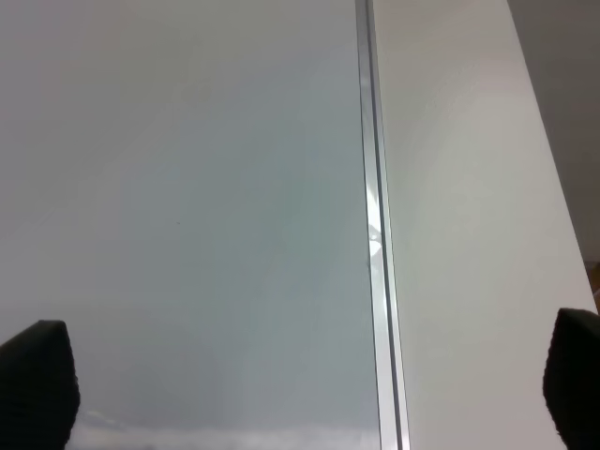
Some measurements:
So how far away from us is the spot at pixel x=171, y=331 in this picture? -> 368 mm.
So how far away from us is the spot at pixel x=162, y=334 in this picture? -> 366 mm.
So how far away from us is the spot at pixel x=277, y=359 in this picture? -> 364 mm.
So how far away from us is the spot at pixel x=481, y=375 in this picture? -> 373 mm.
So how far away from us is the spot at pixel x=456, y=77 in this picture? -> 557 mm.
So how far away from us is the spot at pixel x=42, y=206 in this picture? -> 416 mm.
